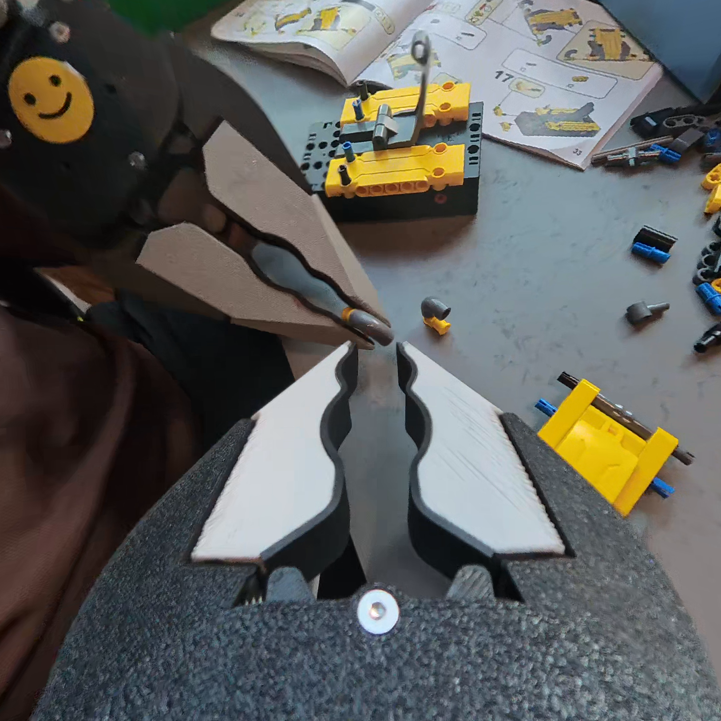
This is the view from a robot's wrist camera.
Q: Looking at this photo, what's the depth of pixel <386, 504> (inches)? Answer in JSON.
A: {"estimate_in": 6.2}
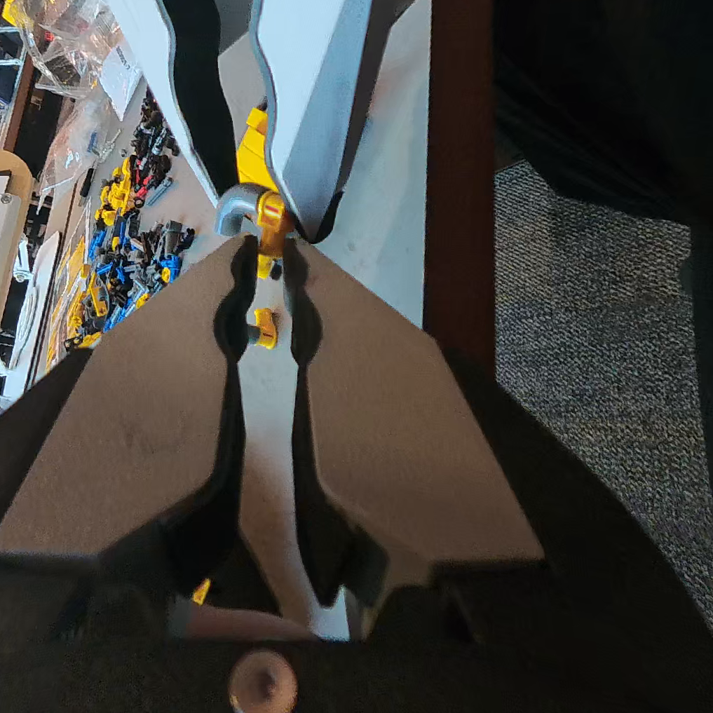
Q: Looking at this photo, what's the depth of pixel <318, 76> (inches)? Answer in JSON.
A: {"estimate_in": 3.8}
